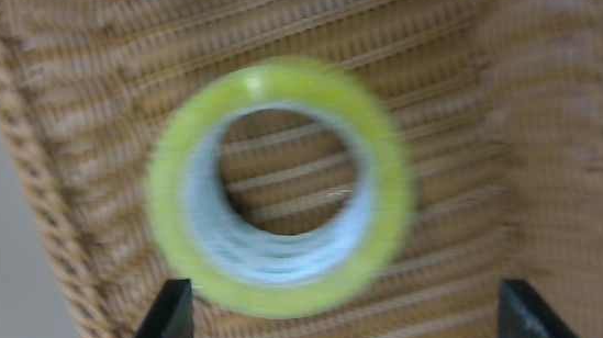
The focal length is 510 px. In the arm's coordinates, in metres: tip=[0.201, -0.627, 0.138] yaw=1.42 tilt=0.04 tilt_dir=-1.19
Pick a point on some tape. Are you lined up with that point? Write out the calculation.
Tape: pixel (259, 272)
Spot straight below the gripper: (335, 184)
Error right in the image: about -0.037 m
Error up in the image: about -0.032 m
Image right, in the arm's axes = (cos(yaw), sin(yaw)) = (cos(1.42), sin(1.42)) = (0.150, 0.989)
Image up, in the arm's axes = (-sin(yaw), cos(yaw)) = (-0.989, 0.150)
Move = error right * image right + error up * image up = -0.037 * (0.150, 0.989) + (-0.032) * (-0.989, 0.150) = (0.026, -0.041) m
New position = tip + move = (0.201, -0.627) + (0.026, -0.041) = (0.227, -0.668) m
Distance to move = sqrt(0.026^2 + (-0.041)^2) = 0.049 m
Lined up (within 0.02 m)? 0.049 >= 0.02, so no
